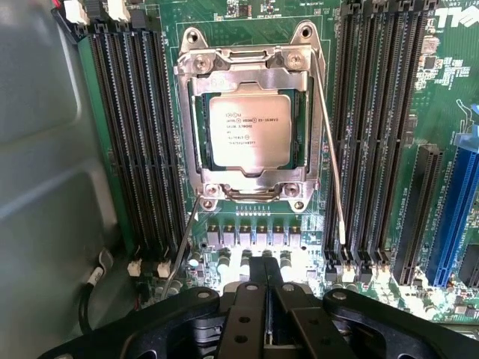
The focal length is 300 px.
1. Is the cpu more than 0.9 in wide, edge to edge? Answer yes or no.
Yes.
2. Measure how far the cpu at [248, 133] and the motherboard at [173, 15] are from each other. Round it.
Approximately 3 in.
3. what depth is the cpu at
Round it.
Approximately 6 in.
